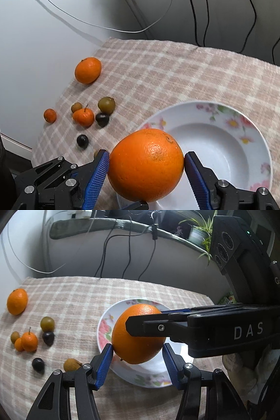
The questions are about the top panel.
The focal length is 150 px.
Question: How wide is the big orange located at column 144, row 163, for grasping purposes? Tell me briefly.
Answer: Around 6cm, I'd say.

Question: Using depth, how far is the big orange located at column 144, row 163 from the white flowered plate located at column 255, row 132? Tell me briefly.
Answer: About 12cm apart.

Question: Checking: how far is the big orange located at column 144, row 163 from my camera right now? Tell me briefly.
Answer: 10cm or so.

